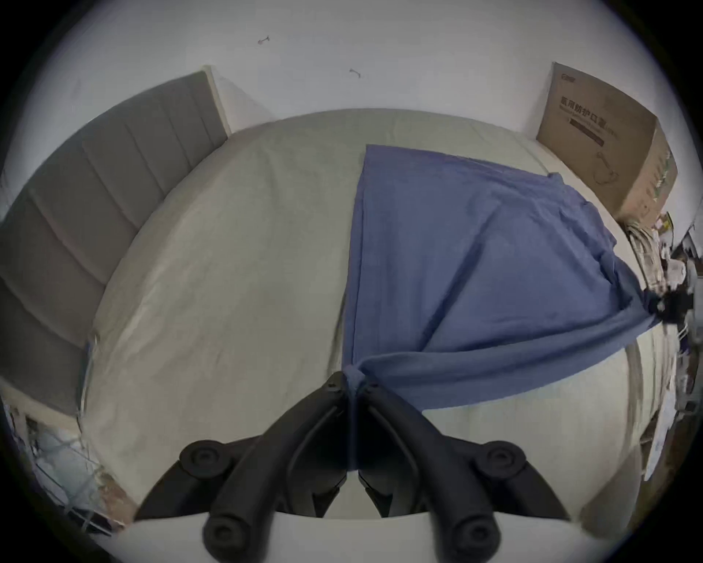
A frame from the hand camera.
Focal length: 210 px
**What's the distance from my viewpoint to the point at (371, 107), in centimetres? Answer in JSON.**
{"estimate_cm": 66.0}

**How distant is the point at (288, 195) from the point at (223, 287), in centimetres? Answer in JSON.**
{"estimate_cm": 17.5}

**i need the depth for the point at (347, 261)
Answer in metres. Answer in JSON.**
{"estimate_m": 0.224}

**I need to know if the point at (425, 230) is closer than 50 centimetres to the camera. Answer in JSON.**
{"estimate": true}

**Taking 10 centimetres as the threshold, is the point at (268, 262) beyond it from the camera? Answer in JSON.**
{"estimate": true}

